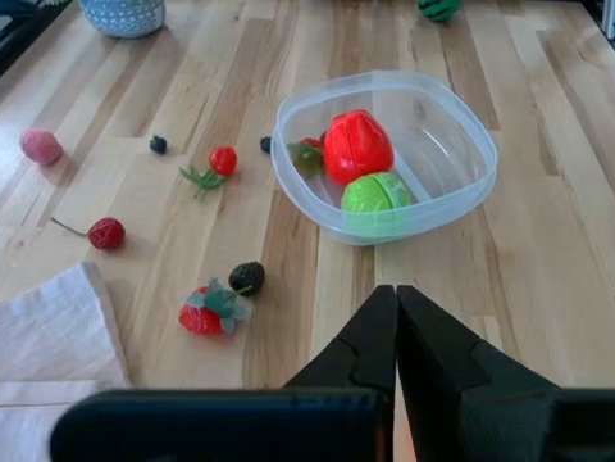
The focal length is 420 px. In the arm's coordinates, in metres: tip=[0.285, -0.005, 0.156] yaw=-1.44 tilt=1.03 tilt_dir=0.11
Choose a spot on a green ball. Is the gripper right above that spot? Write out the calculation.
Green ball: at (374, 194)
Where the gripper would land: (374, 452)
Error right in the picture ≈ 0.000 m
Error up in the picture ≈ 0.158 m
Picture right, in the arm's axes = (cos(yaw), sin(yaw)) = (cos(-1.44), sin(-1.44)) = (0.130, -0.991)
Picture up, in the arm's axes = (-sin(yaw), cos(yaw)) = (0.991, 0.130)
Move = error right * picture right + error up * picture up = 0.000 * (0.130, -0.991) + 0.158 * (0.991, 0.130) = (0.157, 0.021) m
Target = tip + move = (0.285, -0.005) + (0.157, 0.021) = (0.442, 0.016) m
Distance to move = sqrt(0.157^2 + 0.021^2) = 0.158 m
Lined up (within 0.02 m)? 0.158 >= 0.02, so no
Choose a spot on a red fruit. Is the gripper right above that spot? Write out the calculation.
Red fruit: at (355, 145)
Where the gripper would land: (374, 452)
Error right in the picture ≈ -0.015 m
Error up in the picture ≈ 0.207 m
Picture right, in the arm's axes = (cos(yaw), sin(yaw)) = (cos(-1.44), sin(-1.44)) = (0.130, -0.991)
Picture up, in the arm's axes = (-sin(yaw), cos(yaw)) = (0.991, 0.130)
Move = error right * picture right + error up * picture up = -0.015 * (0.130, -0.991) + 0.207 * (0.991, 0.130) = (0.203, 0.042) m
Target = tip + move = (0.285, -0.005) + (0.203, 0.042) = (0.488, 0.037) m
Distance to move = sqrt(0.203^2 + 0.042^2) = 0.207 m
Lined up (within 0.02 m)? 0.207 >= 0.02, so no
